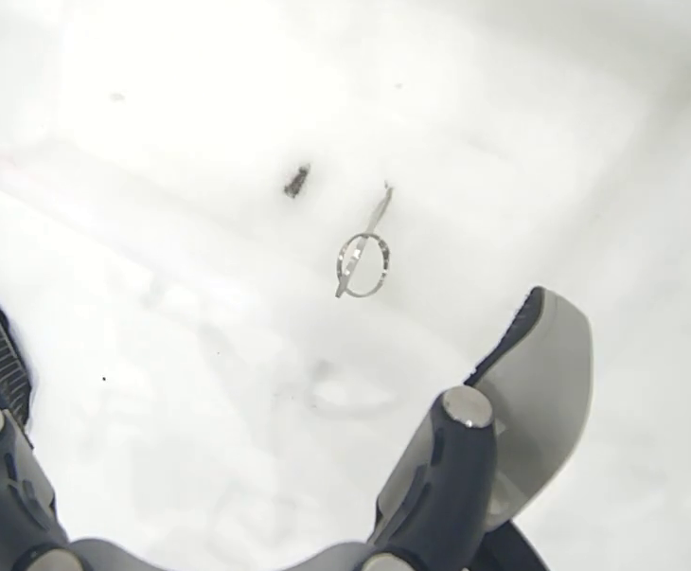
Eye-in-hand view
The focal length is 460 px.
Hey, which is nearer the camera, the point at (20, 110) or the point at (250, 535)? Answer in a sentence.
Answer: The point at (20, 110) is nearer the lens.
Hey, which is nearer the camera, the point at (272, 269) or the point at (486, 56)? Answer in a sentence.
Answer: The point at (486, 56) is nearer the lens.
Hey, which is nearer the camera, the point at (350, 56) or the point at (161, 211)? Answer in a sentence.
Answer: The point at (350, 56) is nearer the lens.
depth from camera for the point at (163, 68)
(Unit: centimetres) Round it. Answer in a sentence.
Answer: That's 20 cm.
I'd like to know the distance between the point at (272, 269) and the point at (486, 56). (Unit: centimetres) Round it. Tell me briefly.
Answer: 13 cm or so.
